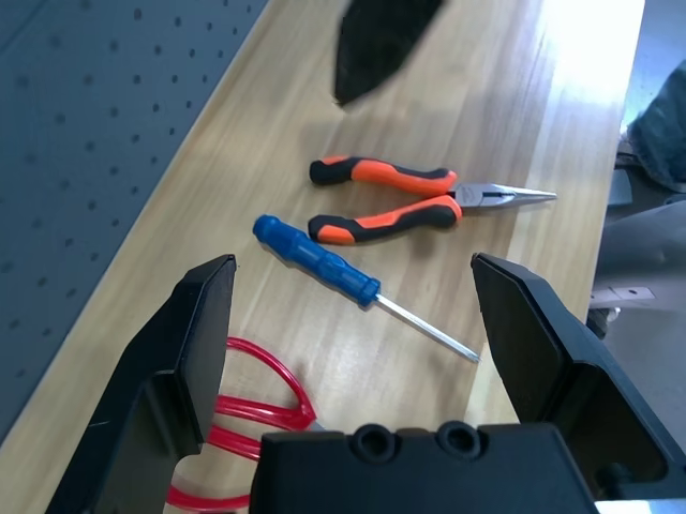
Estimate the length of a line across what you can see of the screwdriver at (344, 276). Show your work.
True span: about 16.0 cm
Endpoints: (255, 223), (478, 356)
Apparent span = sqrt((478 - 255)^2 + (356 - 223)^2) = 260 px
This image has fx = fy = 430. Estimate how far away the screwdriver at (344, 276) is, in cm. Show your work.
Depth = focal length * true span / apparent span = 430 * 16.0 / 260 = 26.5 cm
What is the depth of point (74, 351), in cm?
26.2
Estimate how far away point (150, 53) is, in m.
0.247
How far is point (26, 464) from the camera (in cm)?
24.0
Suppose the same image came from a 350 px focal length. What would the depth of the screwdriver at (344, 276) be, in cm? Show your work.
Depth = focal length * true span / apparent span = 350 * 16.0 / 260 = 21.5 cm
